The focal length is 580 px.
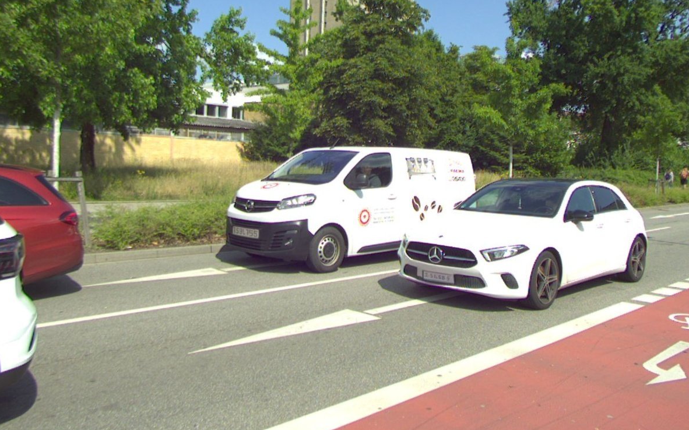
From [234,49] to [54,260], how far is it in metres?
16.7

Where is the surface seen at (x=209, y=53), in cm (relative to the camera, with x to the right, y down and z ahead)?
(-514, -589, 2139)

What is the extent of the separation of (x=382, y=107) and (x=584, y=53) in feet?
67.3

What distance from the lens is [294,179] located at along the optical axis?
8.93 meters

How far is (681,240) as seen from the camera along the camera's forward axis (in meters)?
13.7

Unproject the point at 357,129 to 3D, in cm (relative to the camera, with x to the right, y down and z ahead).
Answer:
(72, -481, 3348)

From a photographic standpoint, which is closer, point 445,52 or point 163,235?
point 163,235

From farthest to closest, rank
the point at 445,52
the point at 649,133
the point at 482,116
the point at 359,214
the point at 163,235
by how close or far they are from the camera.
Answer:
1. the point at 445,52
2. the point at 649,133
3. the point at 482,116
4. the point at 163,235
5. the point at 359,214

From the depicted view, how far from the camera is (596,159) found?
4641 cm

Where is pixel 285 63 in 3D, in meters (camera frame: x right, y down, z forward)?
(-2.46, -6.13, 23.87)

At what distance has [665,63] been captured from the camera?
142ft

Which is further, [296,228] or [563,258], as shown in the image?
[296,228]

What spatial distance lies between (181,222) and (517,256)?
630cm

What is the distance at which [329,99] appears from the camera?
108 ft

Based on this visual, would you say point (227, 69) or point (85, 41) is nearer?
point (85, 41)

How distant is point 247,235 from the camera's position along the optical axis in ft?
28.1

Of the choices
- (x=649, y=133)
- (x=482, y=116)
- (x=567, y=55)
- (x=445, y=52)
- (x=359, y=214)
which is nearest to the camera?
(x=359, y=214)

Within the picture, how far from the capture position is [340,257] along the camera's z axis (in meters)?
8.57

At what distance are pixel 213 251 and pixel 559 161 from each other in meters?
33.9

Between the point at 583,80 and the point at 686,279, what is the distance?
136 ft

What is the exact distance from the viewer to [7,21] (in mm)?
7594

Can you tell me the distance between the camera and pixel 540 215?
23.1ft

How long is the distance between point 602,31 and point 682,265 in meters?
36.3
